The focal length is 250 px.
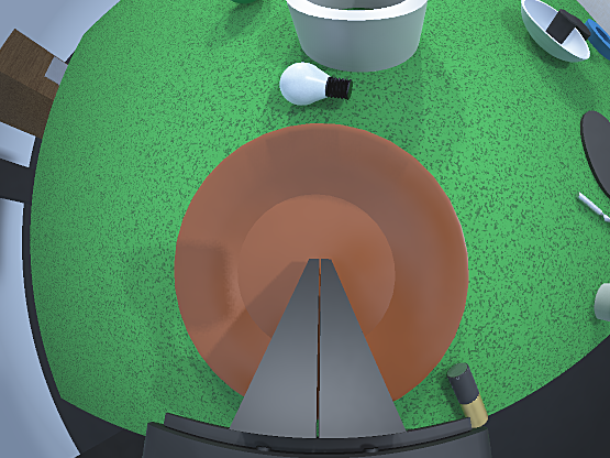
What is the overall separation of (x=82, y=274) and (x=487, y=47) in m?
0.444

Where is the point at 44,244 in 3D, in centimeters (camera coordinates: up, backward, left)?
(-2.5, -22.8, 39.3)

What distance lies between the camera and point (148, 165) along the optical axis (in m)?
0.180

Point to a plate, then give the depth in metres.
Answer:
(321, 216), 0.139 metres

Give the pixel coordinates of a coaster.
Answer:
(594, 157)

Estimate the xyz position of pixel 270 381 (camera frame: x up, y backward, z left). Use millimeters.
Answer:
(-47, -67, 11)

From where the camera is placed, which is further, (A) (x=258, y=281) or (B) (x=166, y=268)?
(B) (x=166, y=268)

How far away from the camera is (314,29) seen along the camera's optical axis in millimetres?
120

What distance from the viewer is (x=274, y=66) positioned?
16.4 centimetres

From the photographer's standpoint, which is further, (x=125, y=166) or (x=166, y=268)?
(x=125, y=166)

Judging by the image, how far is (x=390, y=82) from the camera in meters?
0.143

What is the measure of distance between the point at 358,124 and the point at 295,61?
0.253ft

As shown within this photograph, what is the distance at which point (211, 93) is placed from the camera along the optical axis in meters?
0.173

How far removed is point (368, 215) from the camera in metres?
0.133

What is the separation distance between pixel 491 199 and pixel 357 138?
0.300 feet

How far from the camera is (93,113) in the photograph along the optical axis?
223mm

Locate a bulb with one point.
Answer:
[312,85]

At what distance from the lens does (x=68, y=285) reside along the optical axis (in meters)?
0.200

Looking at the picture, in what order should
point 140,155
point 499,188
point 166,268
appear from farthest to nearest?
point 140,155, point 166,268, point 499,188

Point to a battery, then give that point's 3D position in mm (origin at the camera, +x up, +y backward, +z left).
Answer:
(467, 393), at (-96, -99, -91)

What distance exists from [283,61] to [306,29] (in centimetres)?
4.1
